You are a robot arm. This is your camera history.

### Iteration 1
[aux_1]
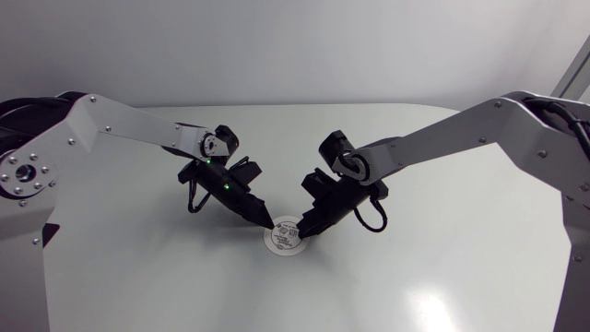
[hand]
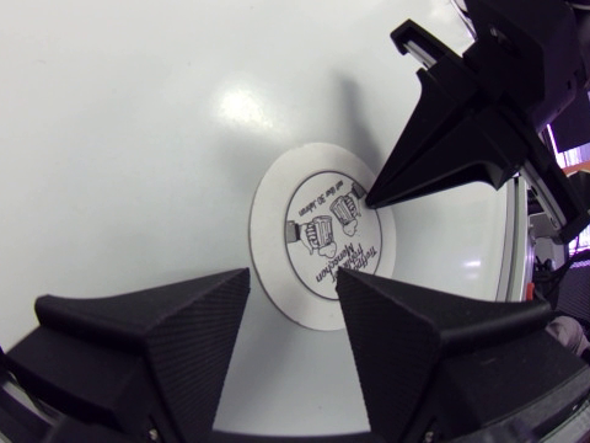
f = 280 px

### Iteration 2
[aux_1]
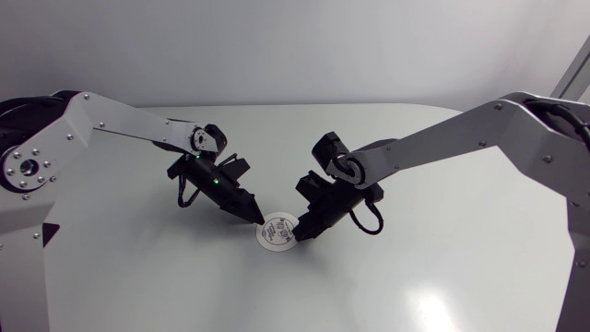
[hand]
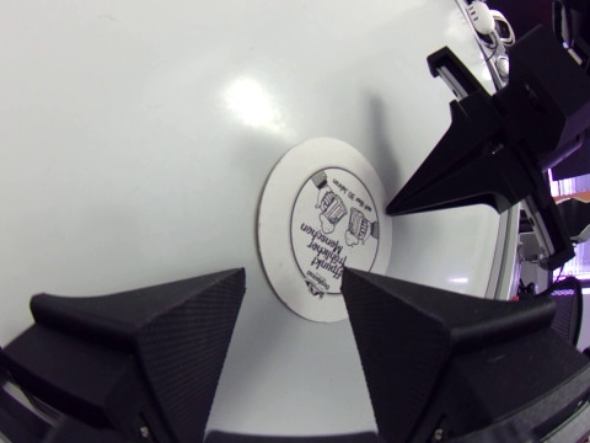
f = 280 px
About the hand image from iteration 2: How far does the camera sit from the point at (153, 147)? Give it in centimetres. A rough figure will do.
About 10 centimetres.
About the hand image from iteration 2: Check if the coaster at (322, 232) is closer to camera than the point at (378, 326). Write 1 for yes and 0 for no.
0
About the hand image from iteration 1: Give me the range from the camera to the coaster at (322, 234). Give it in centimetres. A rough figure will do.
About 14 centimetres.
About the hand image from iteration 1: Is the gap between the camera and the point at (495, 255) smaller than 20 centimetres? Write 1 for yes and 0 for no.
0
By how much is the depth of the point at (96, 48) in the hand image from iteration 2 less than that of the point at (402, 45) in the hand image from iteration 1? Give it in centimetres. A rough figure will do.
7 centimetres.
